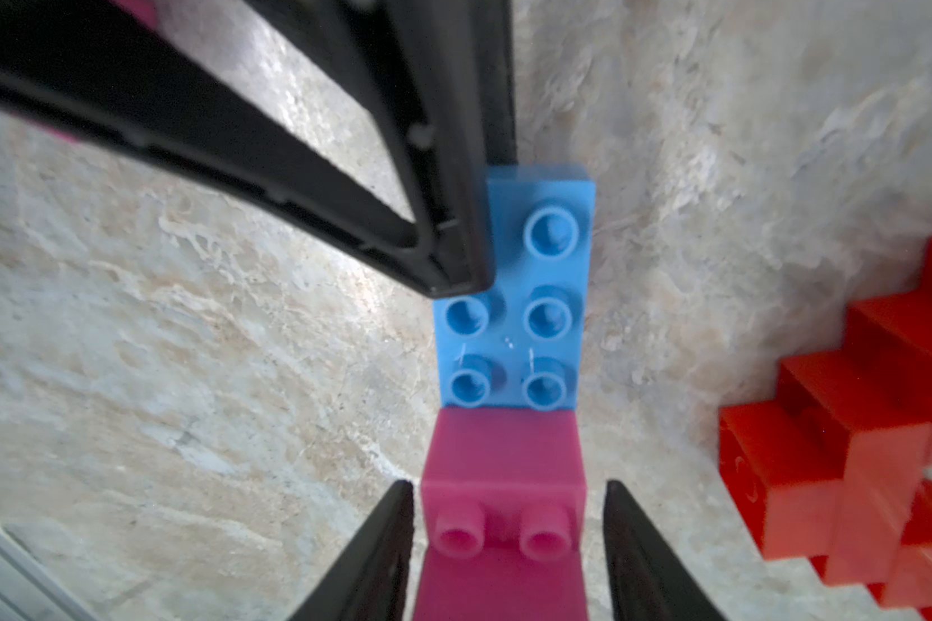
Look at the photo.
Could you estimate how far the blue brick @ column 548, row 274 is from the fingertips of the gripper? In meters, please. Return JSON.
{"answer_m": 0.058}

